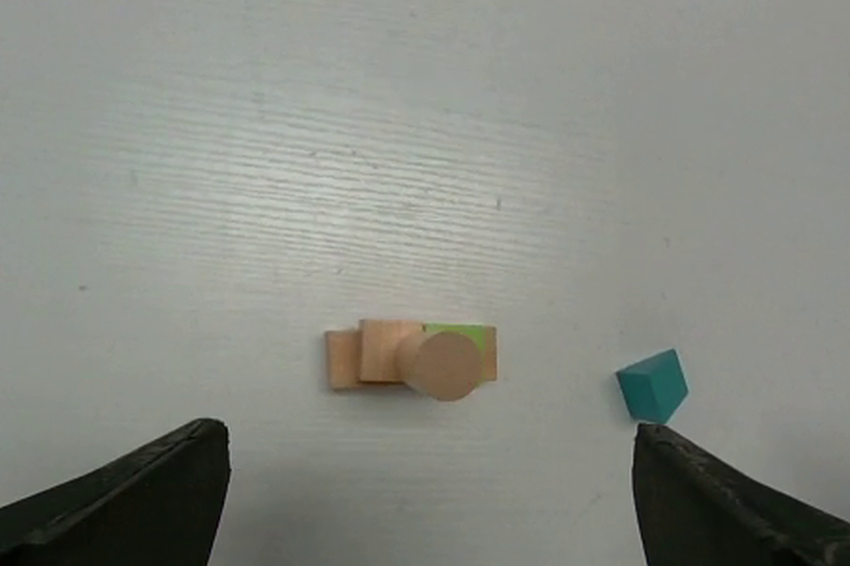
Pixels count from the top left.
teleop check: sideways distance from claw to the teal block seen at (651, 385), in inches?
Right 3.8 in.
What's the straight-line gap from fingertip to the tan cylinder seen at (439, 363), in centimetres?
10.3 cm.
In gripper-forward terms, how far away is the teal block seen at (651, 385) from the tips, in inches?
4.9 in.
